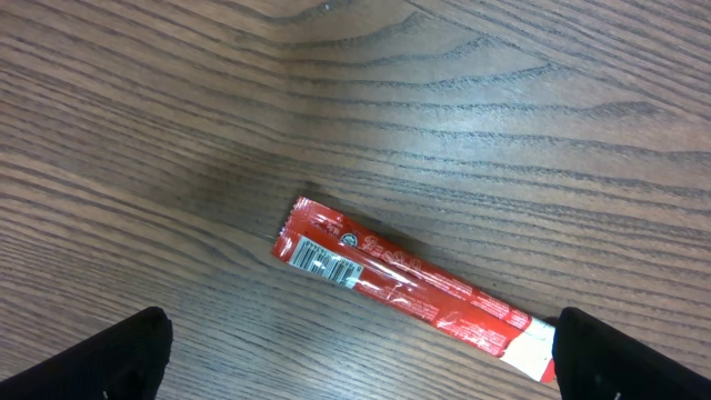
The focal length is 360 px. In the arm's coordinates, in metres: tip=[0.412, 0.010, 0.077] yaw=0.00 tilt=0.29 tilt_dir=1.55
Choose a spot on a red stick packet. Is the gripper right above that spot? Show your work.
Red stick packet: at (309, 248)
Where the gripper would land: (353, 247)
Gap right in the picture ≈ -0.020 m
Gap up in the picture ≈ -0.001 m
Picture right, in the arm's axes = (cos(yaw), sin(yaw)) = (cos(0.00), sin(0.00)) = (1.000, 0.000)
Picture up, in the arm's axes = (-sin(yaw), cos(yaw)) = (0.000, 1.000)
Move = gap right × picture right + gap up × picture up = -0.020 × (1.000, 0.000) + (-0.001) × (0.000, 1.000) = (-0.020, -0.001) m
New position = tip + move = (0.412, 0.010) + (-0.020, -0.001) = (0.392, 0.009) m
Length of the move = √((-0.020)² + (-0.001)²) = 0.02002 m
Lined up (within 0.02 m)? 0.02002 ≥ 0.02, so no
